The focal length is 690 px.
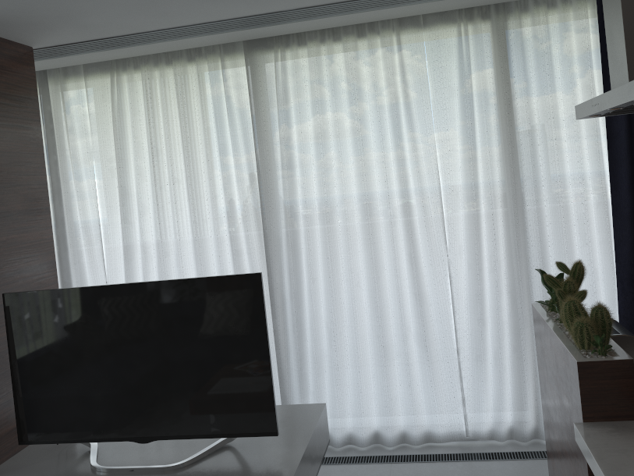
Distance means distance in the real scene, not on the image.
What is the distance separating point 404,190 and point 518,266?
787 millimetres

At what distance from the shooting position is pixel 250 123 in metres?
4.27

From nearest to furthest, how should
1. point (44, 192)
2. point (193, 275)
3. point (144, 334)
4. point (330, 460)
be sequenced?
point (144, 334) < point (44, 192) < point (330, 460) < point (193, 275)

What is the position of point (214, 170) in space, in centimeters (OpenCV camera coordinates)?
(-65, -43, 434)

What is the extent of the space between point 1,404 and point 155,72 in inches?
86.5

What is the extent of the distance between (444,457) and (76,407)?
2.10 m

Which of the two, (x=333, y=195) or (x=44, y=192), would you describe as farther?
(x=333, y=195)

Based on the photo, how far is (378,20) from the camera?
3.97 m

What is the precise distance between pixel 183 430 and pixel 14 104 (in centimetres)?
187

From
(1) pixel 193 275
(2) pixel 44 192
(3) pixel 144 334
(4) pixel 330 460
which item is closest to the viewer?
(3) pixel 144 334

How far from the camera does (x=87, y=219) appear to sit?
14.8 feet

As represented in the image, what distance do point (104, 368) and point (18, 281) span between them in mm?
739

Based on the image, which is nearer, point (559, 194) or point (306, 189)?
point (559, 194)

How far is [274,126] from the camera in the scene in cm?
425

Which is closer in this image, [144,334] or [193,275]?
[144,334]

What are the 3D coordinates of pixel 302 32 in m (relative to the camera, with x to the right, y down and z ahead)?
(-0.09, -1.26, 4.15)

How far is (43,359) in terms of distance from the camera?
10.3 ft

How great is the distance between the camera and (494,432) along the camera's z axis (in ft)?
13.8

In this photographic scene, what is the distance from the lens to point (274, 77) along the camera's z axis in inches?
166

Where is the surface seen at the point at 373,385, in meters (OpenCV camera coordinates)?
(0.35, 0.90, 4.31)

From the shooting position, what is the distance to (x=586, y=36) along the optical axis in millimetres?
3846

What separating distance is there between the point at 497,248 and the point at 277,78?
1662 millimetres

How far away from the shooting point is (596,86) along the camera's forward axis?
12.9 feet
